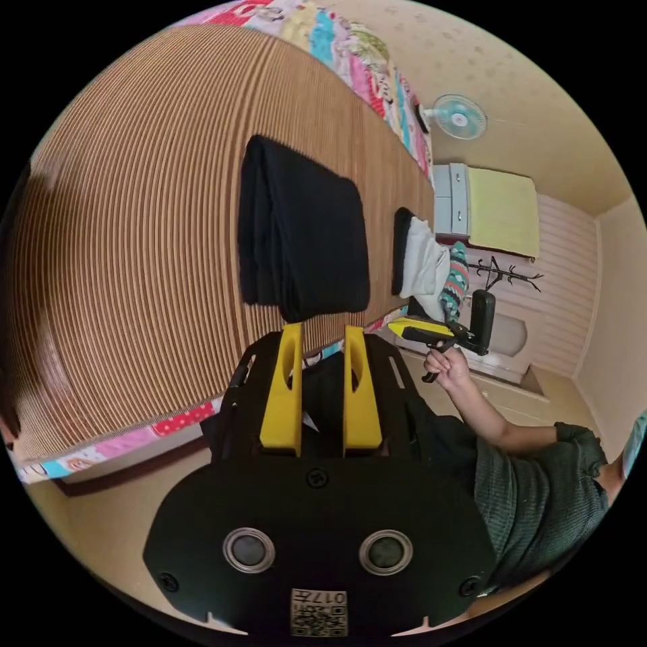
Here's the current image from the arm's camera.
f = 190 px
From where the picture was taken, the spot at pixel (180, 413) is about 235 mm away.
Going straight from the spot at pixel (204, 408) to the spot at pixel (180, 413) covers 44 mm.
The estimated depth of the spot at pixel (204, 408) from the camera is 267 mm.
